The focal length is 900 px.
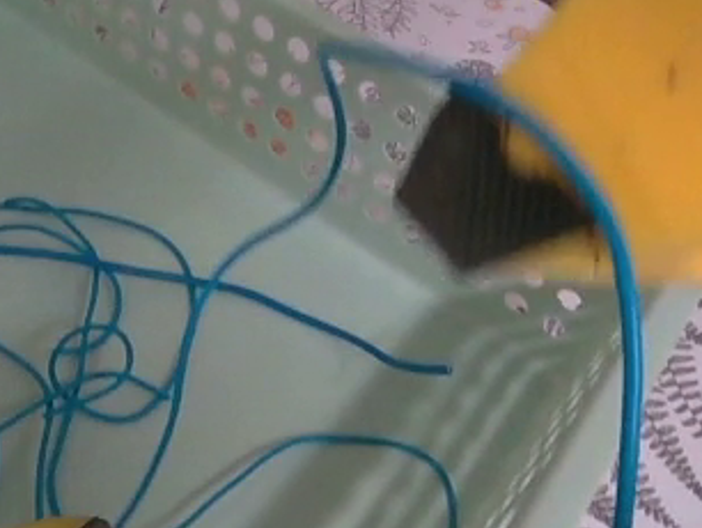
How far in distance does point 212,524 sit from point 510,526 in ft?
0.336

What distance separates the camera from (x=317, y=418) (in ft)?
0.949

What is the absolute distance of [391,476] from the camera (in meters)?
0.281

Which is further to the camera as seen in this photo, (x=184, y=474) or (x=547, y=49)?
(x=184, y=474)

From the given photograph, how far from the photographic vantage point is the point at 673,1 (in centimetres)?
8.8

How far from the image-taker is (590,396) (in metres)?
0.221

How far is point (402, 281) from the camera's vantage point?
1.070 feet

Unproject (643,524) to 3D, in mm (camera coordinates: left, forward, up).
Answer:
(-95, 287, -84)

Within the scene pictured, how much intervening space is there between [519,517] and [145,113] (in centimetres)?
23.0

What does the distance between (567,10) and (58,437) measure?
0.222m

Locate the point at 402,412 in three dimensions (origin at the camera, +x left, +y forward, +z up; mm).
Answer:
(-17, 295, -48)

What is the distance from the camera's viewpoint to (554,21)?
0.309 ft

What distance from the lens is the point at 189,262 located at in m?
0.318

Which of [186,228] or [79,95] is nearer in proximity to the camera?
[186,228]

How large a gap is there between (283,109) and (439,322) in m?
0.095

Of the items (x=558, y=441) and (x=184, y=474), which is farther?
(x=184, y=474)

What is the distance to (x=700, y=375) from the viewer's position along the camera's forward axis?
0.327 m
